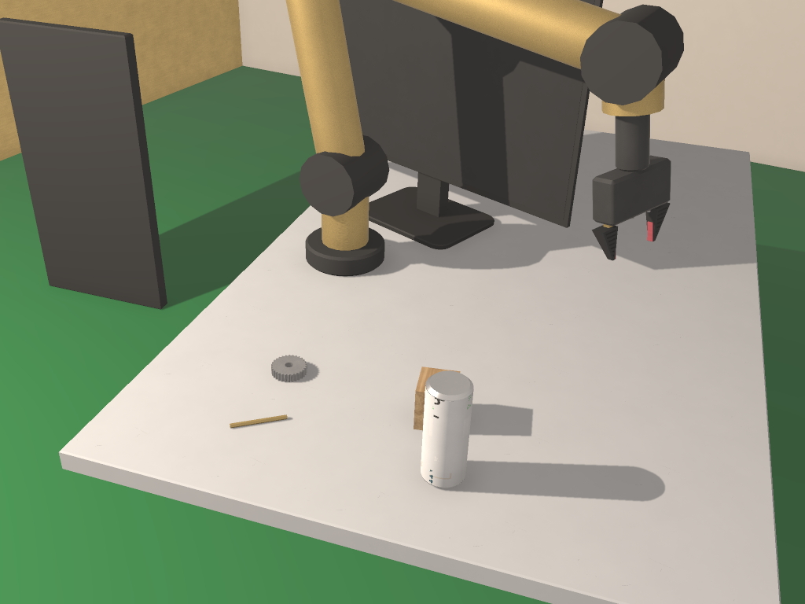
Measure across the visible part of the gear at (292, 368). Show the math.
Actual span ≈ 4.7 cm
Edges: (271, 368), (306, 368)
Span in pixels = 306 - 271 = 35 px
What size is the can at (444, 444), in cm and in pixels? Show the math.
Actual span ≈ 13.9 cm
Edges: (442, 488), (450, 371)
Span in pixels = sqrt((450 - 442)^2 + (488 - 371)^2) = 117 px
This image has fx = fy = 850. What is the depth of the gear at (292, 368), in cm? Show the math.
Distance = focal length * actual span / span in pixels = 850 * 4.7 / 35 = 114.1 cm
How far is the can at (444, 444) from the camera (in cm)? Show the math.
Distance = focal length * actual span / span in pixels = 850 * 13.9 / 117 = 101.0 cm
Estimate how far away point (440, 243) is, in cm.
149.5
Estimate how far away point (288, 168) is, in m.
3.407
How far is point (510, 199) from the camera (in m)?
1.441
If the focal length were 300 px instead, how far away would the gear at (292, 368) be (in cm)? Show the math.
Distance = focal length * actual span / span in pixels = 300 * 4.7 / 35 = 40.3 cm
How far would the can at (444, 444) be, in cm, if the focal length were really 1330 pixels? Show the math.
Distance = focal length * actual span / span in pixels = 1330 * 13.9 / 117 = 158.0 cm
